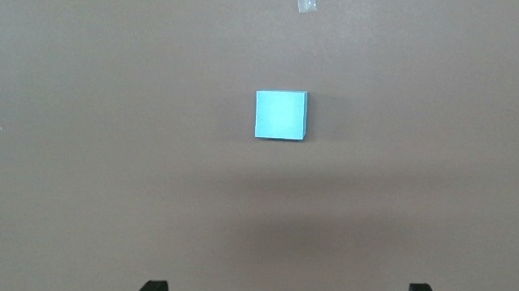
Q1. Is the blue block's width bigger than 40 mm? (Y/N)
A1. Y

Q2. Please report the distance between the lens and the blue block. Give it in millimeters. Number only.
A2. 520

